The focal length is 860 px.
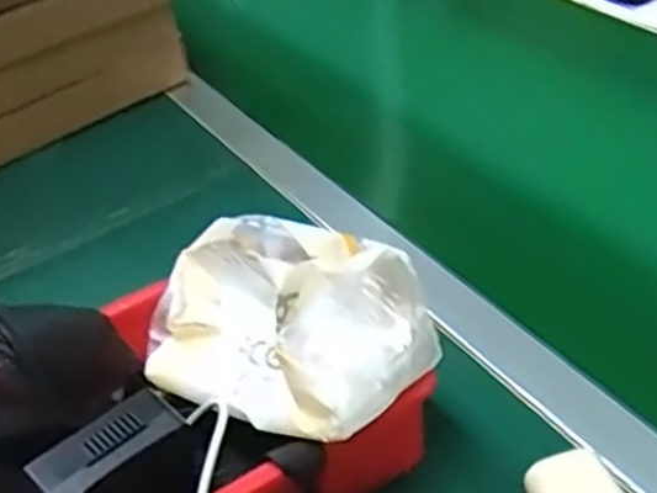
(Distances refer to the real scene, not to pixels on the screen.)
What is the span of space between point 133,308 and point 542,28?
95.5 centimetres

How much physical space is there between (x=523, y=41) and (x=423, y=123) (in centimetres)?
26.9

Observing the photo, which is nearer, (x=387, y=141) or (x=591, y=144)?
(x=591, y=144)

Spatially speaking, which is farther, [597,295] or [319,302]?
[597,295]

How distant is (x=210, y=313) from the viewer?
0.508 m

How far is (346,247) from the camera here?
45.4cm

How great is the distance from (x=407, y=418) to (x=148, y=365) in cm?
16.0

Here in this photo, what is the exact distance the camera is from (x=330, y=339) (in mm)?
427

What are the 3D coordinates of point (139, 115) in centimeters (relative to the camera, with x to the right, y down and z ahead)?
(-19.3, -13.5, 88.8)

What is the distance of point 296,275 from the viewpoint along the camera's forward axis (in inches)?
16.79

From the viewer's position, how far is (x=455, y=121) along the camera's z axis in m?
1.540

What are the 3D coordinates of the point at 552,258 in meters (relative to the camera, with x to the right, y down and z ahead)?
(0.403, 0.021, 1.531)

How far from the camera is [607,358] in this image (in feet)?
4.769

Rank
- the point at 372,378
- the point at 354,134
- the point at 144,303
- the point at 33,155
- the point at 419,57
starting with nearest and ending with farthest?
1. the point at 372,378
2. the point at 144,303
3. the point at 33,155
4. the point at 419,57
5. the point at 354,134

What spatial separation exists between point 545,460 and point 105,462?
0.750 feet

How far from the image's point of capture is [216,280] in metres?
0.504

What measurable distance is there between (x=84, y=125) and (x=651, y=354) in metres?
0.965

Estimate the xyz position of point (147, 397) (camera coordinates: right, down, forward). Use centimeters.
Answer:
(-9.1, 7.6, 43.5)

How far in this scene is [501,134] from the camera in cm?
151.0

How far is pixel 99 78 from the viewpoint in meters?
0.861

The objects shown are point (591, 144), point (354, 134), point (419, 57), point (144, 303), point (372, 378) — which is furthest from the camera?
point (354, 134)

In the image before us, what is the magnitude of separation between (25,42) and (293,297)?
500mm

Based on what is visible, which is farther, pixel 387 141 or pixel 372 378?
pixel 387 141
